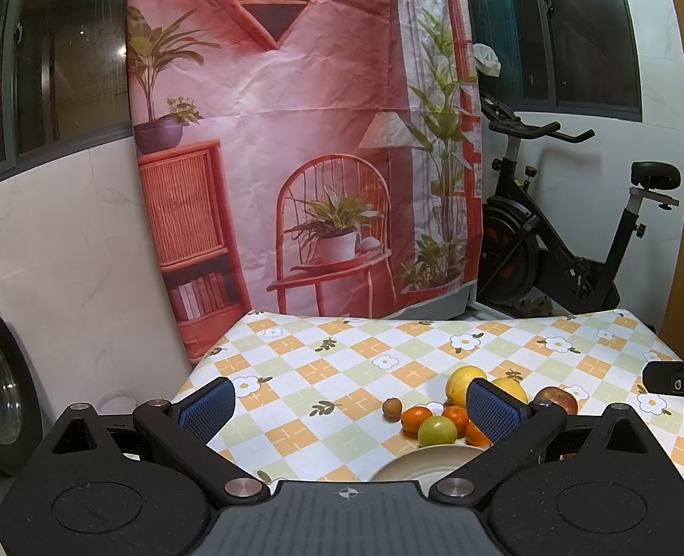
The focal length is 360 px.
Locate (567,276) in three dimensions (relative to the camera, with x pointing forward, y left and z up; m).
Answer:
(1.221, -0.885, 0.015)

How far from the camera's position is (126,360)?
3.693 feet

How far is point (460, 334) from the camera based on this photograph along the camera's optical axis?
65.5 cm

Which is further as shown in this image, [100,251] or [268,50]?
[100,251]

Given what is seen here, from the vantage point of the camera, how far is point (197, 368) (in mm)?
621

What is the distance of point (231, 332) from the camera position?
2.422 feet

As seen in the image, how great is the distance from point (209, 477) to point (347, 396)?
484 millimetres

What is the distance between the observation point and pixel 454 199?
136.2 cm

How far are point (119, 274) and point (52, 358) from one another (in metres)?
0.42

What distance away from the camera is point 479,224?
147.3 centimetres

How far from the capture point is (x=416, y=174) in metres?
1.23

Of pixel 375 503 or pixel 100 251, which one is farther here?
pixel 100 251

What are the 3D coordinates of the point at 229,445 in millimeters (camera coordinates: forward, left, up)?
(437, 155, -227)

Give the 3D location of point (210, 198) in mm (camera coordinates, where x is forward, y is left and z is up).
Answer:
(875, 341, 207)

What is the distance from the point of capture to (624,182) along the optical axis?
1.14 metres

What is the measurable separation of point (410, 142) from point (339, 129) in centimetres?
28.6

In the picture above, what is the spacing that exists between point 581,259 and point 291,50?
1.19 meters

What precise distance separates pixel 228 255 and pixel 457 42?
117.5cm

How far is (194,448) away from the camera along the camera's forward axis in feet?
0.23

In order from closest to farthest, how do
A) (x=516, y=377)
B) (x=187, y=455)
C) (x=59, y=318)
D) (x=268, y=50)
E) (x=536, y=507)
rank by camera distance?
(x=536, y=507) → (x=187, y=455) → (x=516, y=377) → (x=268, y=50) → (x=59, y=318)

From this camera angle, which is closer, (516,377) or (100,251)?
(516,377)

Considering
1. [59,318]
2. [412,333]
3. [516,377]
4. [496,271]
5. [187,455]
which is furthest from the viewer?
[496,271]

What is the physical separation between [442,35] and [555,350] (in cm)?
119.2
